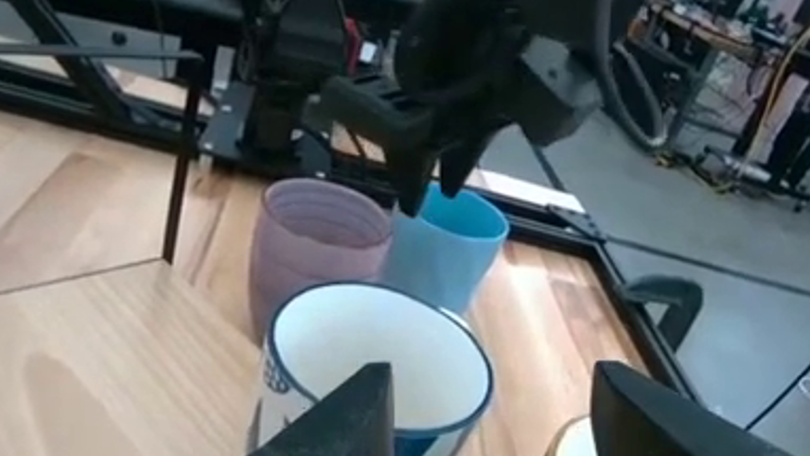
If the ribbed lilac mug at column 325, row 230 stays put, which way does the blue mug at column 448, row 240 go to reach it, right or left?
left
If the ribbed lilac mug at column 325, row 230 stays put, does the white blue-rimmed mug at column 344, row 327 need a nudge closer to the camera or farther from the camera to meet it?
farther
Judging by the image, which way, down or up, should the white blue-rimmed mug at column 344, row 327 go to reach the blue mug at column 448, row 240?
up
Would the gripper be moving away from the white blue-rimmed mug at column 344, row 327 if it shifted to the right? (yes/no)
yes
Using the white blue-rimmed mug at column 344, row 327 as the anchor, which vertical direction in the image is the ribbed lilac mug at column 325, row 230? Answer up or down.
up
